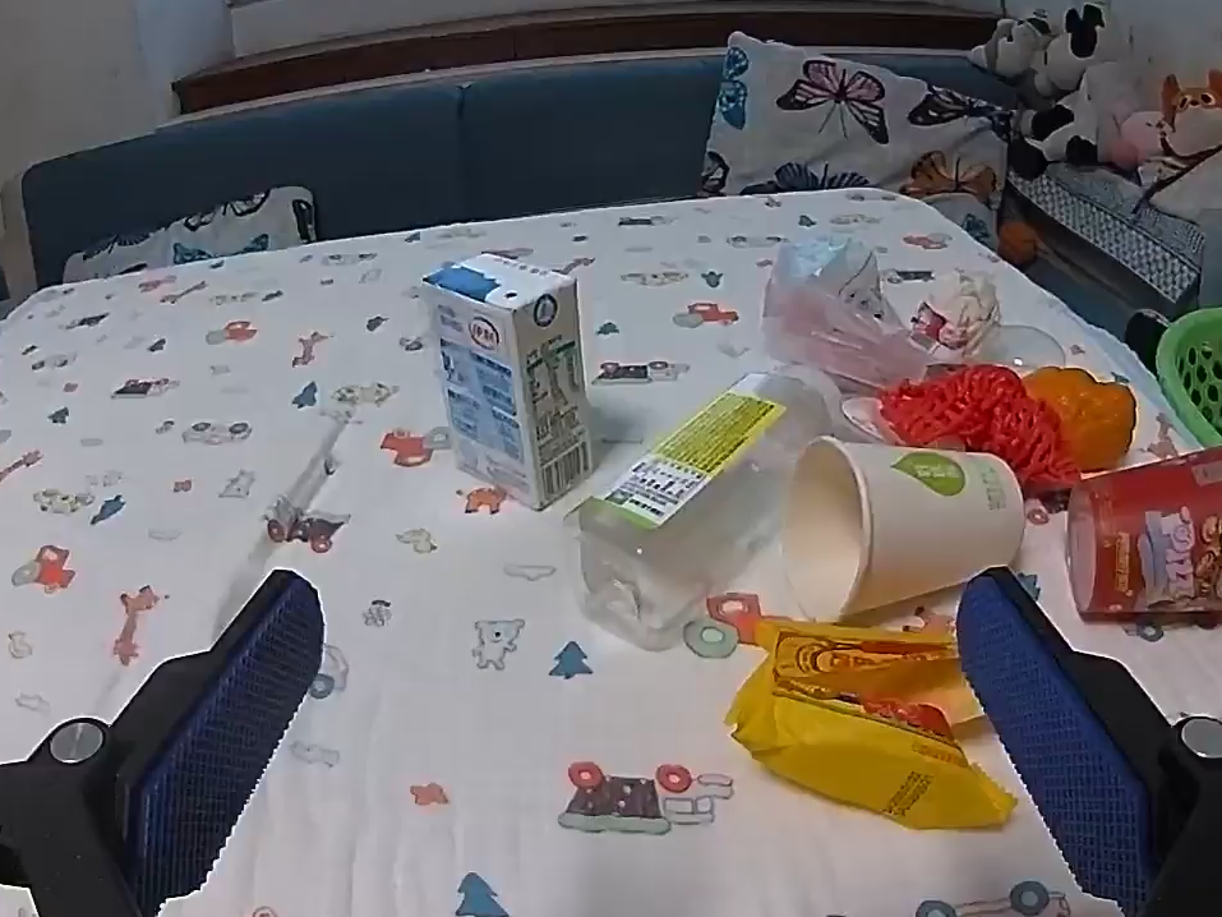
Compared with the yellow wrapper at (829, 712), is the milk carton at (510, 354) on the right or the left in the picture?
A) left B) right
A
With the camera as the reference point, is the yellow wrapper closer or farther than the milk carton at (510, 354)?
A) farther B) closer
B
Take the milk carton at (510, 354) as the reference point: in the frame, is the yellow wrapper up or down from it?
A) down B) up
A
